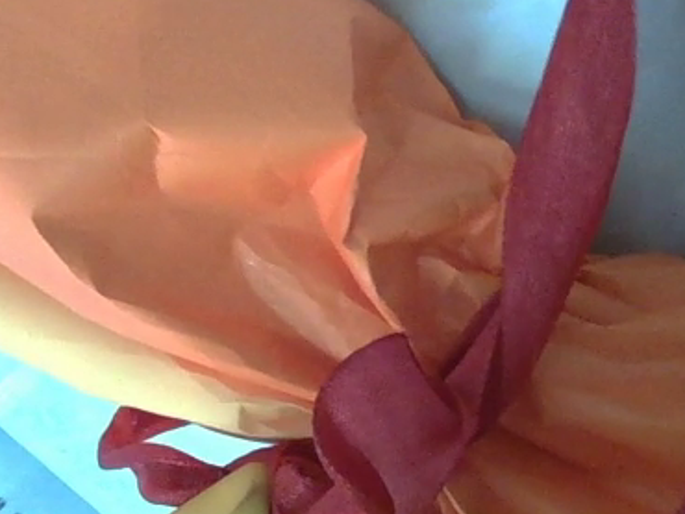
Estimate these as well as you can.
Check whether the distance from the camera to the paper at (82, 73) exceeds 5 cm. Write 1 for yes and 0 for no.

1

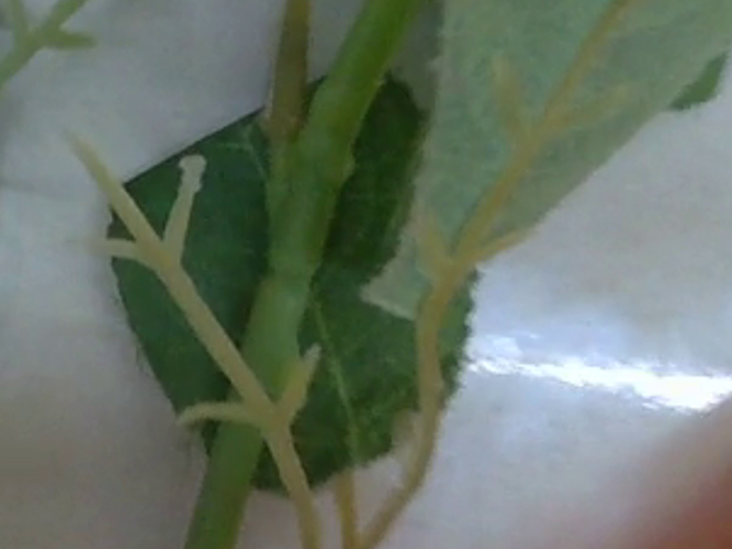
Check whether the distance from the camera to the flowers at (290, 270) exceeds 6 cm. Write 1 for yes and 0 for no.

1

